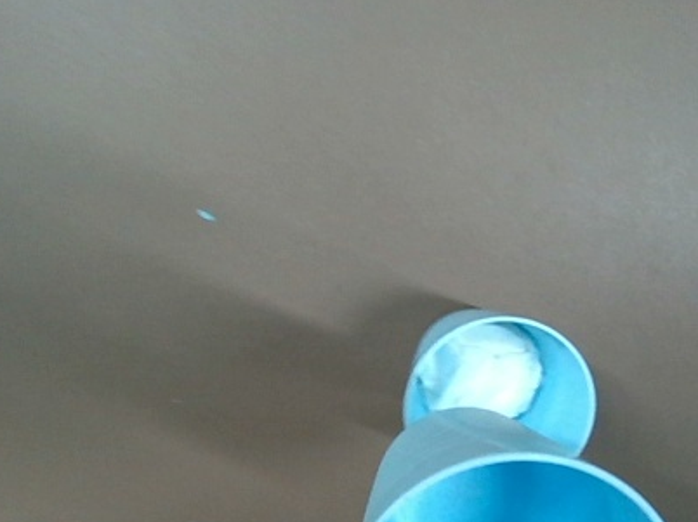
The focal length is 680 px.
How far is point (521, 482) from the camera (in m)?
0.224
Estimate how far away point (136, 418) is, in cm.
34.7
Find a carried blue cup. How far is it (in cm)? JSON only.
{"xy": [533, 378], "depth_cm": 34.4}
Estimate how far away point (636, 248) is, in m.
0.335
